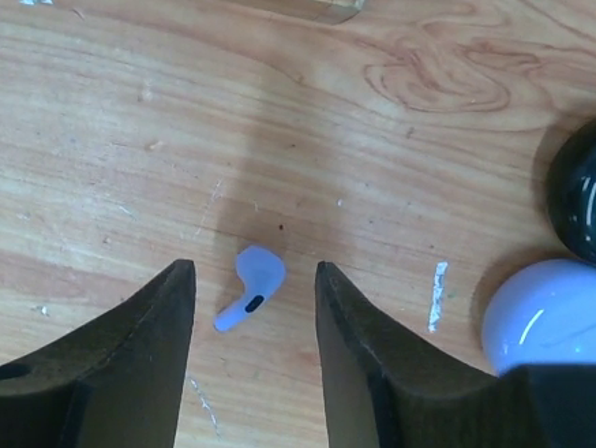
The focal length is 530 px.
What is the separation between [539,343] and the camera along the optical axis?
0.168 m

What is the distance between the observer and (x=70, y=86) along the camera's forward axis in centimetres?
15.5

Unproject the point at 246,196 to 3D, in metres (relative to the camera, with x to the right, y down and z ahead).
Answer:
(-0.016, -0.009, 0.168)

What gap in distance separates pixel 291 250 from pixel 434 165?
0.053 meters

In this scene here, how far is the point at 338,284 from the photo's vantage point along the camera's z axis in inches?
4.99

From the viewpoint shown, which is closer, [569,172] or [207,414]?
[569,172]

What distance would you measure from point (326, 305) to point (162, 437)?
0.043 meters

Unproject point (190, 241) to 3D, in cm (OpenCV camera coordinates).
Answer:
(-3.5, 0.5, 17.2)

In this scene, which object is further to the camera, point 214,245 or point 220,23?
point 214,245

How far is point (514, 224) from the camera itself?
17.7 centimetres

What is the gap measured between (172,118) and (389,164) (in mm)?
69

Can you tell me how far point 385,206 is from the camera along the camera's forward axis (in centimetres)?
17.3

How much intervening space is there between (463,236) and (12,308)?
0.152 meters

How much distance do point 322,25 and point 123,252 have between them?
0.095 metres

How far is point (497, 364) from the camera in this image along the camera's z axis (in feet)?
0.578

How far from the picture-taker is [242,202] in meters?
0.169

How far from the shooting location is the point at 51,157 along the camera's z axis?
161 mm

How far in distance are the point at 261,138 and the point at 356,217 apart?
0.040m

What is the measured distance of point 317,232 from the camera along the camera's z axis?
17.4 centimetres

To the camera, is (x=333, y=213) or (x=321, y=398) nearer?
(x=333, y=213)

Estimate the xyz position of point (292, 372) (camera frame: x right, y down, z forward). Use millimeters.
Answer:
(-2, 52, 188)
